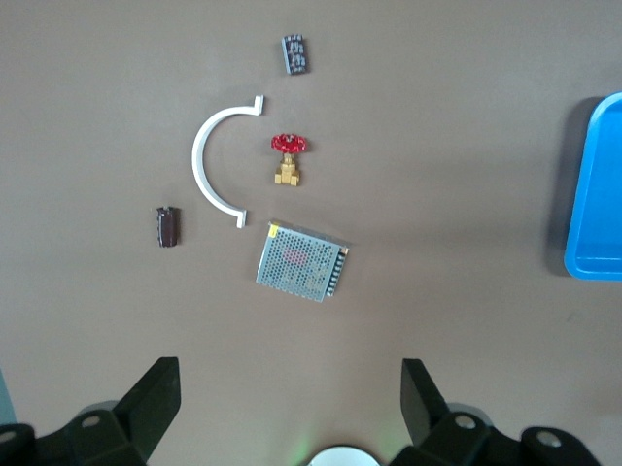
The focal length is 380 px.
Is the point at [223, 440] nearer to the point the photo was taken from than the point at [241, 147]?
no
So how far is the point at [340, 182] from the point at [600, 207] in cm? Number only.
38.8
The point at [424, 324] — depth in cm? Number only.
63.1
Quick check: how far is the point at [223, 440] from the point at [193, 168] in cm? Number only.
52.6
